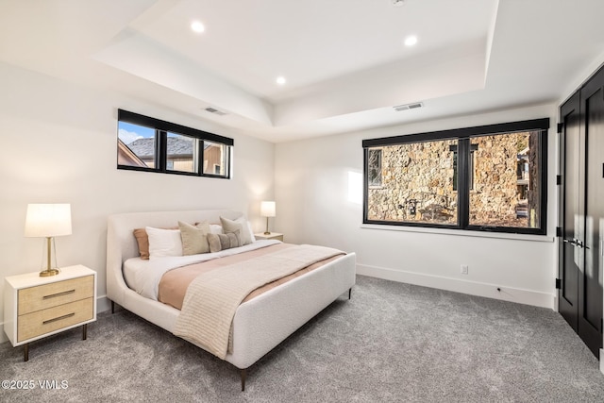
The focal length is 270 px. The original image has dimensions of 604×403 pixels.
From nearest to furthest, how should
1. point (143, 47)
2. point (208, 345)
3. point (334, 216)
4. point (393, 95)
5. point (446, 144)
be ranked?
point (208, 345)
point (143, 47)
point (393, 95)
point (446, 144)
point (334, 216)

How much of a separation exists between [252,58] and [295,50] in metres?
0.51

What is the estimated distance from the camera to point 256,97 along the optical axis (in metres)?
3.95

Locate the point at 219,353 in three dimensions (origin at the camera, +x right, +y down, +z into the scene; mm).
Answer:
(-544, 1001, 1765)

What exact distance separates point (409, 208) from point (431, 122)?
4.28 feet

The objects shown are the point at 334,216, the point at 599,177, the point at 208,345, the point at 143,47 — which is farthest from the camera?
the point at 334,216

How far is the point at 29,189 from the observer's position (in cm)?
250

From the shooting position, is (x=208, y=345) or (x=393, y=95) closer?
(x=208, y=345)

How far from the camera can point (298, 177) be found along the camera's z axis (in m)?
5.12

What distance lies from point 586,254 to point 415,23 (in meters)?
2.54

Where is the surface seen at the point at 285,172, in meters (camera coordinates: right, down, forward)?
(-0.33, -0.58, 5.29)

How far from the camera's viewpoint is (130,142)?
3264 mm

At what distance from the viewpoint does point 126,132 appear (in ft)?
10.6

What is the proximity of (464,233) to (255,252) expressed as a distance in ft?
9.20

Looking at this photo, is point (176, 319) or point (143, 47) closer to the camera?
point (176, 319)

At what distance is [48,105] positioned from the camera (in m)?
2.61

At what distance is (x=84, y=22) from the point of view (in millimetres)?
1874

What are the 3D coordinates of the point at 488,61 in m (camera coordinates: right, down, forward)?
(1.59, -1.19, 2.28)

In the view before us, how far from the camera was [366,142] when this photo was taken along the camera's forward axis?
14.3 feet

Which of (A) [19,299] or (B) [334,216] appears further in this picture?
(B) [334,216]

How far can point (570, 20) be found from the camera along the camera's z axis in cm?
171

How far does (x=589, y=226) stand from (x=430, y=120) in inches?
85.1

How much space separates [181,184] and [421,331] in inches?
135
